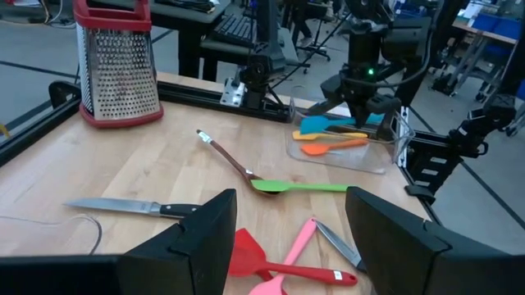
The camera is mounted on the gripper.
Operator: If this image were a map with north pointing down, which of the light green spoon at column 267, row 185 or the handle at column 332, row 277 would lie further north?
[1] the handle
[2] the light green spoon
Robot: [1] the handle
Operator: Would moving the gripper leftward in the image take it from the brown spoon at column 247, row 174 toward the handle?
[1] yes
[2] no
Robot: [2] no
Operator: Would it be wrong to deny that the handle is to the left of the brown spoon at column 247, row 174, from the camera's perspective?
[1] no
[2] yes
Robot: [1] no
